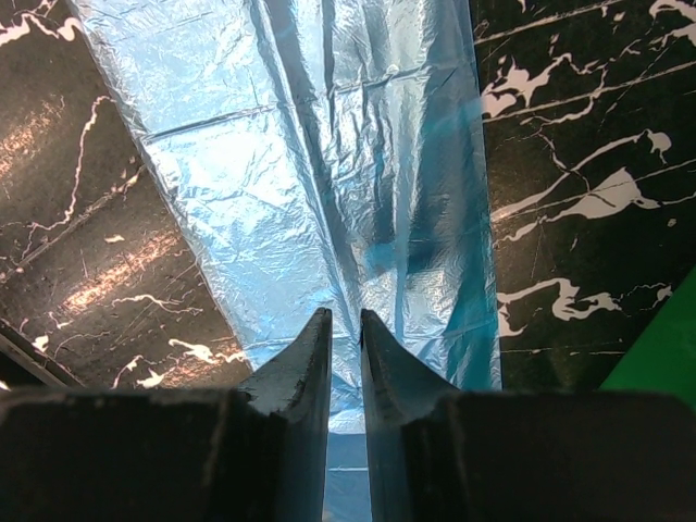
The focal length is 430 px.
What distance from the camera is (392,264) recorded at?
158 millimetres

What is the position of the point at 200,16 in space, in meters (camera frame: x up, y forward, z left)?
(0.073, 0.123, 0.044)

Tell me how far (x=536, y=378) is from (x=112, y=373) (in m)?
0.204

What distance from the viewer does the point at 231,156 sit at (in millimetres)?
145

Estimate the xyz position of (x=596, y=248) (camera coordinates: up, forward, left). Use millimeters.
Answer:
(6, 145, -84)

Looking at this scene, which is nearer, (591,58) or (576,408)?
(576,408)

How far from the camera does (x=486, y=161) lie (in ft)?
0.441

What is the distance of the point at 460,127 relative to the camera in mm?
130

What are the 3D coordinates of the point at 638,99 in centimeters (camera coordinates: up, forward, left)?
(4.7, 12.0, -8.1)

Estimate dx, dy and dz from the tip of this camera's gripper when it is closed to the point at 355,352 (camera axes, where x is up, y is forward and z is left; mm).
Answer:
(-18, 33, -3)

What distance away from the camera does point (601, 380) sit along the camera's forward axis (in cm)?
17.5

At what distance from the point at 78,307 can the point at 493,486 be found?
21.0 cm

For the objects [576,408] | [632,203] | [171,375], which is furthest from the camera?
[171,375]

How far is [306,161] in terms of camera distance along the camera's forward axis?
0.143 meters

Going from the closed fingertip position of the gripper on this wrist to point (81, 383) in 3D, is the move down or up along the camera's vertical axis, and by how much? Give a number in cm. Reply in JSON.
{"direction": "down", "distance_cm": 4.3}

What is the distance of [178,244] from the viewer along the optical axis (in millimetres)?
168

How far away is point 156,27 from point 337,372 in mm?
144

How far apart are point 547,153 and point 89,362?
226mm

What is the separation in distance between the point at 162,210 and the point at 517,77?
12.9 cm

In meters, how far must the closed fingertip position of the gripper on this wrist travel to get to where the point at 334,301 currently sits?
0.024

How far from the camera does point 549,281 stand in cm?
15.4

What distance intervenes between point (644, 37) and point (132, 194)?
6.69 inches

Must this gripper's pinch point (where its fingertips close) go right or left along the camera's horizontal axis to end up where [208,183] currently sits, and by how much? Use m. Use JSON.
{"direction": "left", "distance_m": 0.050}

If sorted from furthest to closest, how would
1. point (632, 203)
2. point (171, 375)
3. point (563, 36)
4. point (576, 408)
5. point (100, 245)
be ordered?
point (171, 375)
point (100, 245)
point (632, 203)
point (563, 36)
point (576, 408)

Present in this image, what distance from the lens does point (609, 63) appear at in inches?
4.57

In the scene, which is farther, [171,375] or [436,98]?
[171,375]

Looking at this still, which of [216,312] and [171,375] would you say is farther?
[171,375]
